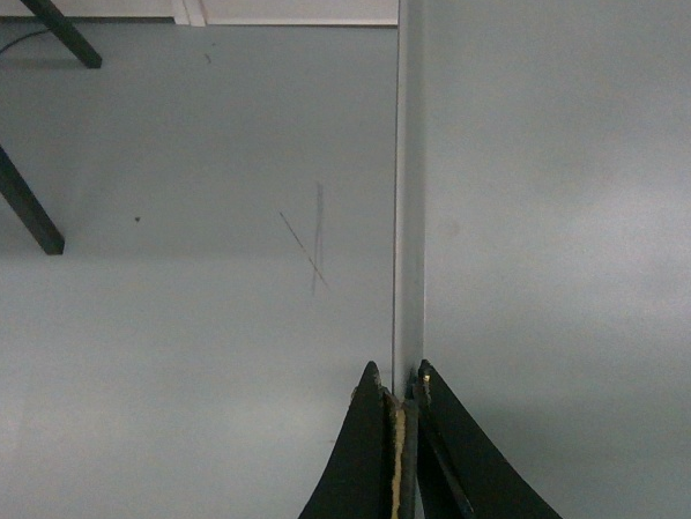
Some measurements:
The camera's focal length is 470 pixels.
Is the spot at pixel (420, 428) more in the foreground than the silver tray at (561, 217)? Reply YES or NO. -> YES.
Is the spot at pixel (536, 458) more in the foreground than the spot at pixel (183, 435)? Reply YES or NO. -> YES.
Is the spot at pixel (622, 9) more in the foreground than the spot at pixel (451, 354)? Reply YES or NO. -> NO.
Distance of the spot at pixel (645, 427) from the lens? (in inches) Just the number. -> 4.1
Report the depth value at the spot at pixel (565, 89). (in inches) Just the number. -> 4.9
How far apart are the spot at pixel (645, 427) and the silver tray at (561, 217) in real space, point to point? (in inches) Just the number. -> 2.1
